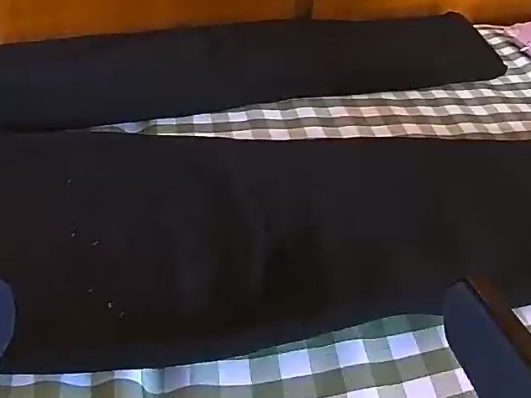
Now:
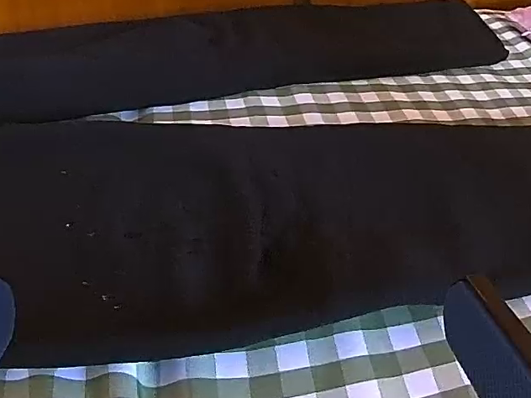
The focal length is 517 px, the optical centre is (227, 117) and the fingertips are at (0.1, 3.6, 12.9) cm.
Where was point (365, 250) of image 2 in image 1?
[365, 261]
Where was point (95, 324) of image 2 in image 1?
[98, 331]
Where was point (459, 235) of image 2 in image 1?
[457, 247]
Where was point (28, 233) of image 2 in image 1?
[33, 242]
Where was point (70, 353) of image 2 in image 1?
[74, 359]
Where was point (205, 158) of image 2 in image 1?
[207, 169]
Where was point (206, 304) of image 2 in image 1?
[208, 312]
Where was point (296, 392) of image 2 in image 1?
out of view
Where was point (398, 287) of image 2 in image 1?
[398, 297]
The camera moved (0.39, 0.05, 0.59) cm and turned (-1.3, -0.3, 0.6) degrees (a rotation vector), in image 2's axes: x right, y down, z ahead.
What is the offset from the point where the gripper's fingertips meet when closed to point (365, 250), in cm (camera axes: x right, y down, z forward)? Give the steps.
Match in image 1: (365, 261)
Lens distortion: small
Corrected for the turn = (365, 261) rotated by (1.3, 0.3, -0.6) degrees = (368, 247)
Shift in x = 368 − 365 = 3 px, too small to triangulate
Depth ≈ 27.8 cm
Right of the camera ≈ 7.8 cm
Down from the camera ≈ 7.5 cm
Offset = (right, down, depth) − fingertips = (7.8, 7.5, 27.8) − (0.1, 3.6, 12.9) = (7.7, 3.9, 14.9) cm
Is that point where the fingertips would close? no
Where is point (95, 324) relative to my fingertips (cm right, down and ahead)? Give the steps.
Match in image 1: (98, 331)
Lens distortion: too large to triangulate
Depth ≈ 24.1 cm
Right of the camera ≈ -6.7 cm
Down from the camera ≈ 10.5 cm
Offset = (right, down, depth) − fingertips = (-6.7, 10.5, 24.1) − (0.1, 3.6, 12.9) = (-6.8, 6.9, 11.2) cm
Is that point where the fingertips would close? no
